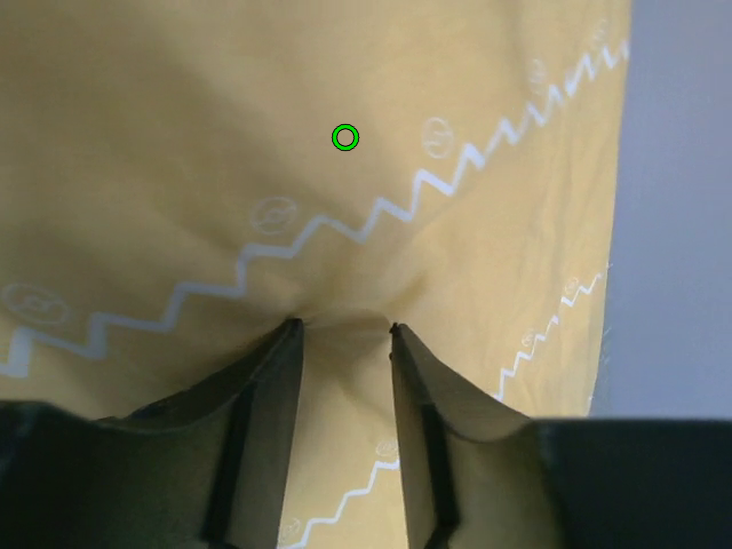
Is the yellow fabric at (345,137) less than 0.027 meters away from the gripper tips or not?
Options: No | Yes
No
